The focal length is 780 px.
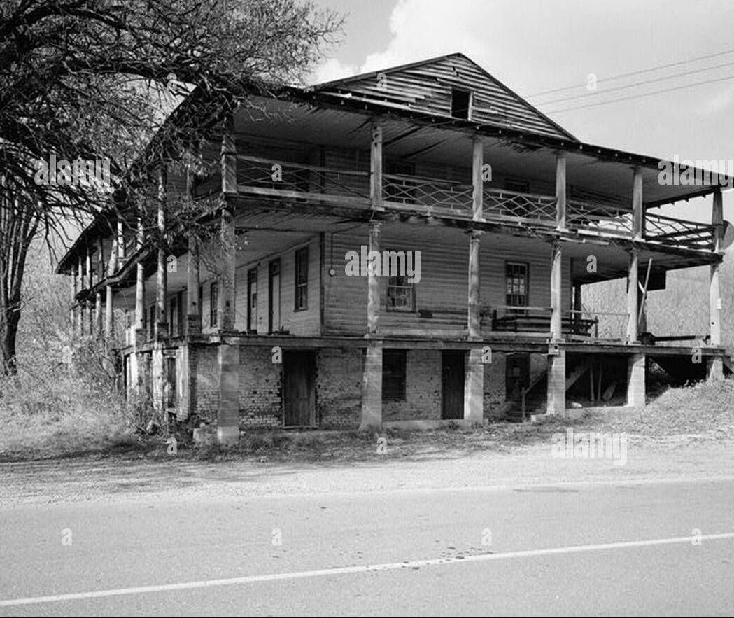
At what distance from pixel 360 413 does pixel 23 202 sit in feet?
37.7

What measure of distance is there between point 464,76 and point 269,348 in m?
11.1

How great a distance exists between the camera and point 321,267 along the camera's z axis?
21.7 metres

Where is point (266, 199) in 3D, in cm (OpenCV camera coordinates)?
(-236, -258, 1833)

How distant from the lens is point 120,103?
1239 cm

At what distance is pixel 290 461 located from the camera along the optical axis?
591 inches

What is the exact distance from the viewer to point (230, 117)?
55.0 ft

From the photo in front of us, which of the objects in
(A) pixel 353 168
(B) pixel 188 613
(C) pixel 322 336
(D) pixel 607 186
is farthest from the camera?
(D) pixel 607 186

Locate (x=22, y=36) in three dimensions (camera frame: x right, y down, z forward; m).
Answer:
(-4.95, -3.92, 11.20)

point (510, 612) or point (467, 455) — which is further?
point (467, 455)

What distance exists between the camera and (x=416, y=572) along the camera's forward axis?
20.4 ft

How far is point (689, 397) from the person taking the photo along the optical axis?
24.8 meters

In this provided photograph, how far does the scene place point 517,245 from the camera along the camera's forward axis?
24.6 metres

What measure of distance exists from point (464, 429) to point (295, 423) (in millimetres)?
4515

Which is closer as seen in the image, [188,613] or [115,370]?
[188,613]

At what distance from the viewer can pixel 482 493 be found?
34.5ft

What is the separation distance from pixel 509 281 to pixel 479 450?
31.9 feet

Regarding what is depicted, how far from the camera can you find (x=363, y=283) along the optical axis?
22.3 m

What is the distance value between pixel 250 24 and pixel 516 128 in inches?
513

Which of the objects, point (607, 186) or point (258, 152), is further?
point (607, 186)

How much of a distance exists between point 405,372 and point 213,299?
9240 millimetres

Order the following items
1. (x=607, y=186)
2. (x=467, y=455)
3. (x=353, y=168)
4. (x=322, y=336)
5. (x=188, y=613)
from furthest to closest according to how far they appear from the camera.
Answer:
(x=607, y=186)
(x=353, y=168)
(x=322, y=336)
(x=467, y=455)
(x=188, y=613)

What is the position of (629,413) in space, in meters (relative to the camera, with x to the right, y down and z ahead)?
(8.01, 3.20, 23.58)
